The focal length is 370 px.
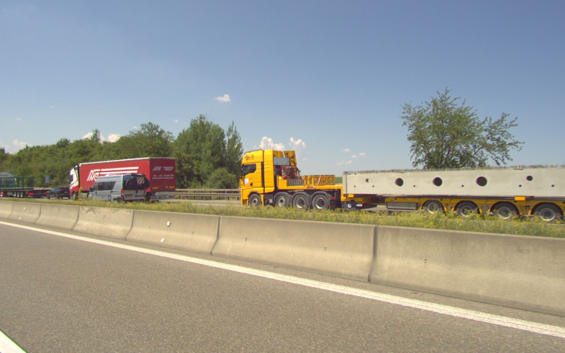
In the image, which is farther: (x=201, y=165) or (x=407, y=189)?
(x=201, y=165)

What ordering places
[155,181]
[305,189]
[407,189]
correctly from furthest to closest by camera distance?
[155,181], [305,189], [407,189]

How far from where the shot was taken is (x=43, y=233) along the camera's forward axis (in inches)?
464

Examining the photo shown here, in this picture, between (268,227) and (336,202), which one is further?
(336,202)

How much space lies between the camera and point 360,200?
62.9 feet

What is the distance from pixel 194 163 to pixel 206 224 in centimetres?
5498

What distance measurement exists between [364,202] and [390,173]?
2.07 metres

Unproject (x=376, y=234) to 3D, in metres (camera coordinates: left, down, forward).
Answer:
(-1.42, 0.86, 5.66)

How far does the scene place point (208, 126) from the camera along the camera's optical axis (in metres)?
67.2

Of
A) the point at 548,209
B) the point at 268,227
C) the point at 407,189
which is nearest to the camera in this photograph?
the point at 268,227

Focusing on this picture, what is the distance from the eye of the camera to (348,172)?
63.6 feet

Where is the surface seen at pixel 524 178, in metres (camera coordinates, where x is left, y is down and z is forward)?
(-9.22, 0.07, 14.63)

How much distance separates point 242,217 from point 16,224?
12603mm

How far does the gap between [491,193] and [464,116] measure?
1838 centimetres

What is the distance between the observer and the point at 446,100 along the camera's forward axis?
30.2m

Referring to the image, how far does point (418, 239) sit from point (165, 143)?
63.4 m

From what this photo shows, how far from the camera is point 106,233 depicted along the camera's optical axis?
10.4 metres

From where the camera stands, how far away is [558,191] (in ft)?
45.9

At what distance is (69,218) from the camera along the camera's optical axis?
1234 cm

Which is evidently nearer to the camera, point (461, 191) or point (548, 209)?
point (548, 209)

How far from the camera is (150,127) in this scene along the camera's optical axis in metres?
61.7

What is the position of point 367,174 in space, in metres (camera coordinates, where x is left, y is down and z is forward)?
(-4.25, -0.12, 18.76)

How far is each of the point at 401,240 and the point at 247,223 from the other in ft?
9.92
